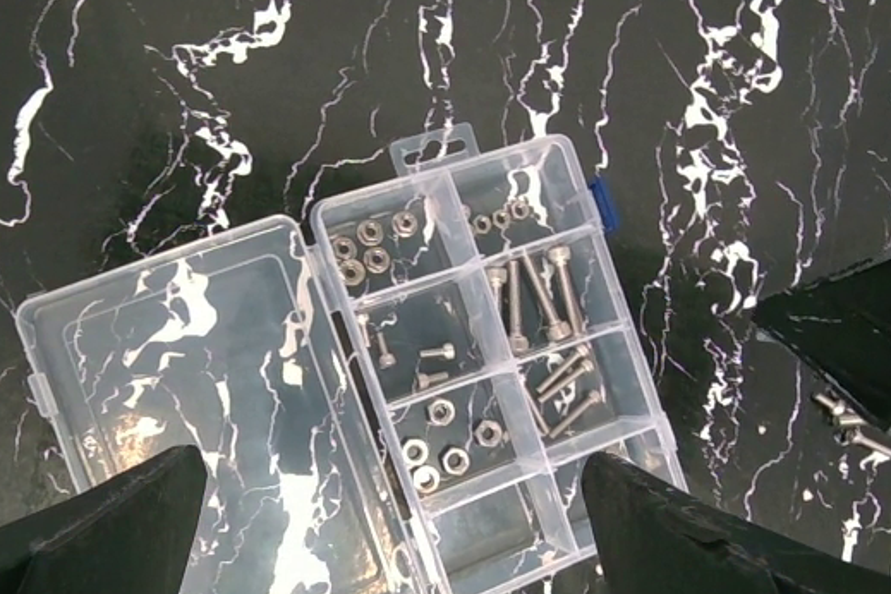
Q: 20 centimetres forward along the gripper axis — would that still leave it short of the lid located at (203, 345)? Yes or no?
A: No.
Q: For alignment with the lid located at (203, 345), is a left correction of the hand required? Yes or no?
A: Yes.
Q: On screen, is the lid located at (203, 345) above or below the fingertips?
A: Above.
